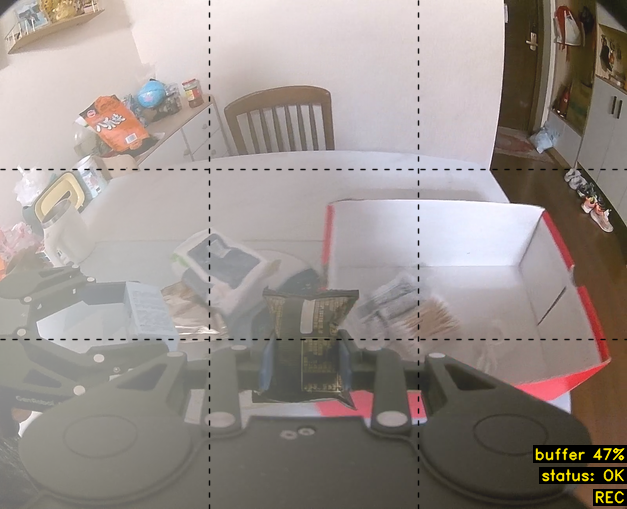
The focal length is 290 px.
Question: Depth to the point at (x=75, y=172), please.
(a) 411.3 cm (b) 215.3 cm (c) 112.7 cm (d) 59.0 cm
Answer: d

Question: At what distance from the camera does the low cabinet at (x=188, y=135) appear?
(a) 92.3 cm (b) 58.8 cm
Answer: a

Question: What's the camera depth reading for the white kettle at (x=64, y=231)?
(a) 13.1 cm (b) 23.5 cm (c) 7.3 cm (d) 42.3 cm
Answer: d

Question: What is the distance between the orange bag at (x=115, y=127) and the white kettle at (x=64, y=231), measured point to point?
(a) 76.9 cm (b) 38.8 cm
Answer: b

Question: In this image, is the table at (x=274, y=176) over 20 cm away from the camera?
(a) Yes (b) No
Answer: a

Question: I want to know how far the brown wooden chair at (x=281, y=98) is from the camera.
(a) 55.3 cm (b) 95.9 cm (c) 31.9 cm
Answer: b

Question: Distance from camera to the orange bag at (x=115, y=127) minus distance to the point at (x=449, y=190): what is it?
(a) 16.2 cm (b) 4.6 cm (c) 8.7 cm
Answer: a

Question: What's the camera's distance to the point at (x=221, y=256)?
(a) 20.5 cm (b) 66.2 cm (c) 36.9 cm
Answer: c

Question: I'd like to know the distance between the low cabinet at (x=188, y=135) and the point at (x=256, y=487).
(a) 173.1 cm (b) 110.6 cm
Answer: b

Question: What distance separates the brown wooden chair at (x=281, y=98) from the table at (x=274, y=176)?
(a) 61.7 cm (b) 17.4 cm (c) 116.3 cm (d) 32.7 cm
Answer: a

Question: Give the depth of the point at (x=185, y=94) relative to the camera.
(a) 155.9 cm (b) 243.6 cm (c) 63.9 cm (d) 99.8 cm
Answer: d

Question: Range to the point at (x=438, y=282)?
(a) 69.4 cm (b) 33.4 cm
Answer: b

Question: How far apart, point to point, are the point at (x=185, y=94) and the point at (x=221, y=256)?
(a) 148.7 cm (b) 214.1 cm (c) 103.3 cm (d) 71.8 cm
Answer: c

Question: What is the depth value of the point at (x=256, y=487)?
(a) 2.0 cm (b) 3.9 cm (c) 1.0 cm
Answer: b

